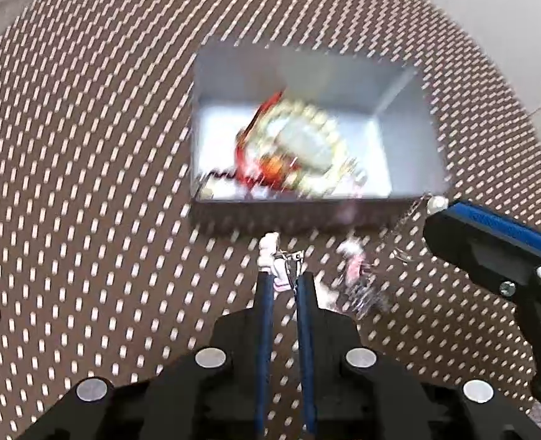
Report the depth value at the open grey metal box at (402, 99). A rough figure will do. Approximately 32 cm
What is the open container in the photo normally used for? Holding or storing small items
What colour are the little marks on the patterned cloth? The little marks on the cloth are white.
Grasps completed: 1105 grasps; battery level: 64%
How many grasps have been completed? 1105 grasps
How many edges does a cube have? A cube has twelve edges.
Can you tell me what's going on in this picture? A dark gripper is reaching toward small pieces of jewellery or trinkets lying on a spotted cloth, next to an open box with more of them inside.
